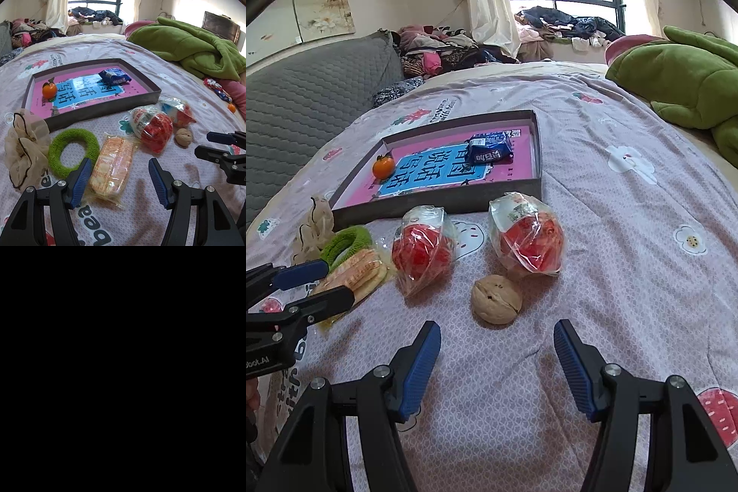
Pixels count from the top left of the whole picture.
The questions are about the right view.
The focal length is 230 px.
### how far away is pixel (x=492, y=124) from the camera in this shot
Maybe 14.6 inches.

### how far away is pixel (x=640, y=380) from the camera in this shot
Maybe 2.5 inches.

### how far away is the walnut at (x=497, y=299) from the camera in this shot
Maybe 5.6 inches.

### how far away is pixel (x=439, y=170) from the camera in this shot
Maybe 12.1 inches.

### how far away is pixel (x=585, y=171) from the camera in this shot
Maybe 10.0 inches.

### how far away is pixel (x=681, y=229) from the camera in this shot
Maybe 6.4 inches.

